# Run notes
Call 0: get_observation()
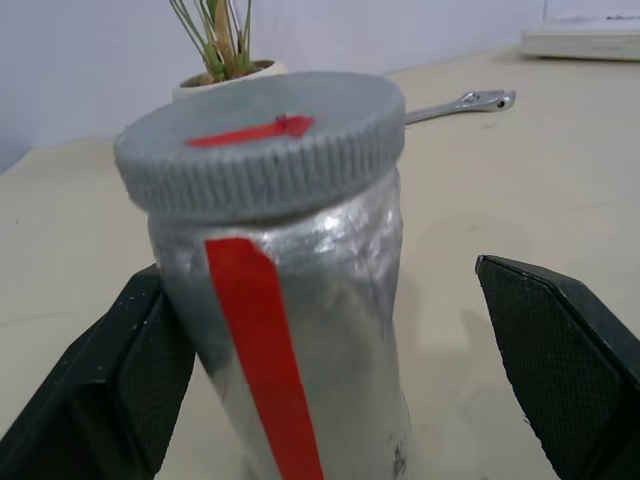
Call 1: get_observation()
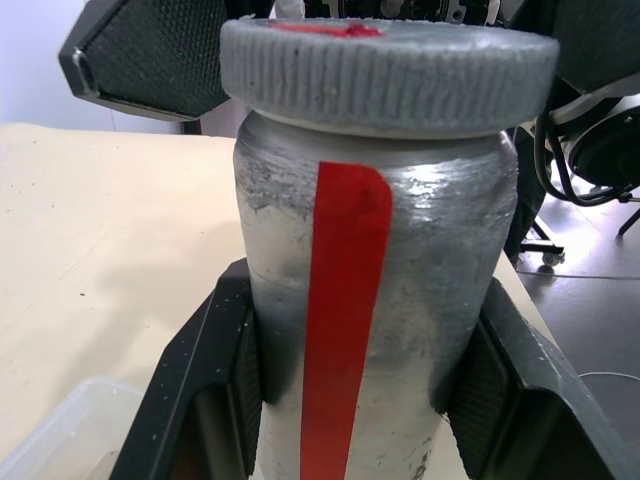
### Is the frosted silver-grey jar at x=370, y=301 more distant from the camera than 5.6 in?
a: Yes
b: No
b: No

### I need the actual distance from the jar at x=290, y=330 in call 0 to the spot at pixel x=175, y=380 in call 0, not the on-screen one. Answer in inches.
1.1 in.

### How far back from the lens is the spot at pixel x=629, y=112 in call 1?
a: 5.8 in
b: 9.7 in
b: 9.7 in

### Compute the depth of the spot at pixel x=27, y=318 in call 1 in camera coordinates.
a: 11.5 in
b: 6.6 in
a: 11.5 in

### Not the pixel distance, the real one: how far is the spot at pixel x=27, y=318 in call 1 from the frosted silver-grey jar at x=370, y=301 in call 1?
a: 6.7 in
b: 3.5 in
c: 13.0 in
c: 13.0 in

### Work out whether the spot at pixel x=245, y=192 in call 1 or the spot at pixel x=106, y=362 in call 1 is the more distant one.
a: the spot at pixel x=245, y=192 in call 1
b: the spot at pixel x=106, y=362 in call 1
b: the spot at pixel x=106, y=362 in call 1

